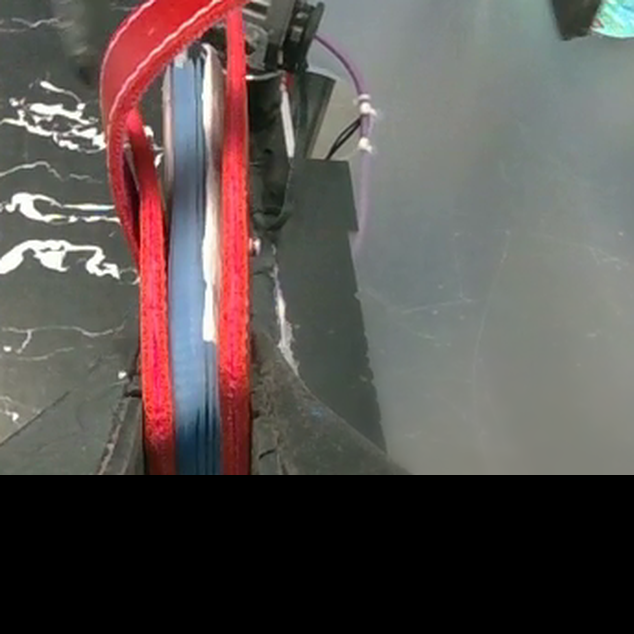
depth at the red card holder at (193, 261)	0.11 m
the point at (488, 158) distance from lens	0.65 m
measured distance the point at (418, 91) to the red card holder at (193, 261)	0.58 m
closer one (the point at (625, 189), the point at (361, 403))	the point at (361, 403)
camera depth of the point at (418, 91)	0.67 m
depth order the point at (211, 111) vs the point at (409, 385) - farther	the point at (409, 385)
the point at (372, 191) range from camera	0.60 m
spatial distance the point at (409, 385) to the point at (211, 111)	0.42 m
